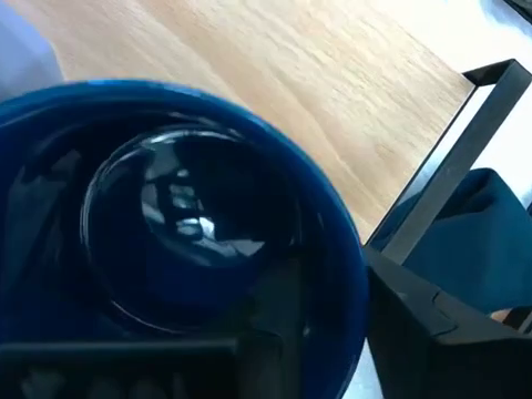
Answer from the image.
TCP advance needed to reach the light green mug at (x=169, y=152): Not found.
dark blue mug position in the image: (x=163, y=223)
